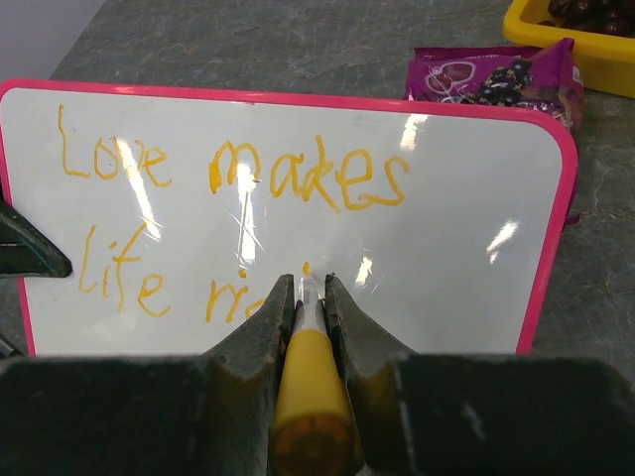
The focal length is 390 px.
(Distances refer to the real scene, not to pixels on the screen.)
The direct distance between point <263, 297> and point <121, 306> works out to 11.3 cm.
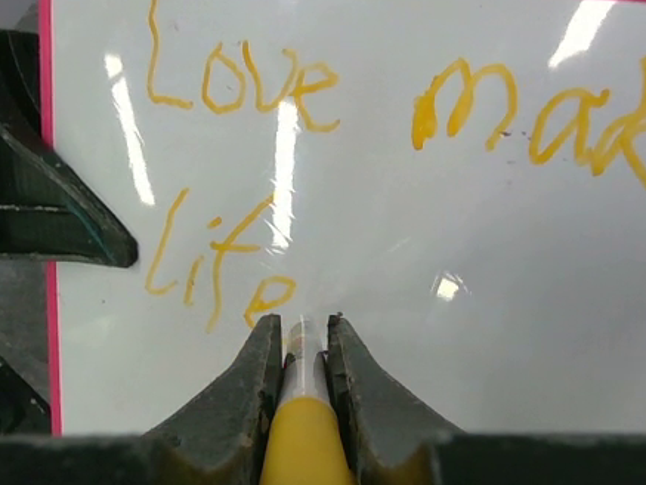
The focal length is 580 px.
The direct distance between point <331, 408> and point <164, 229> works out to 16.4 cm.
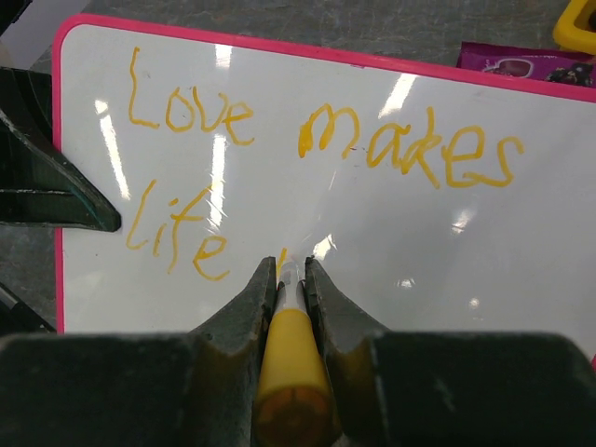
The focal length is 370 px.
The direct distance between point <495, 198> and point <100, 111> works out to 24.1 cm.
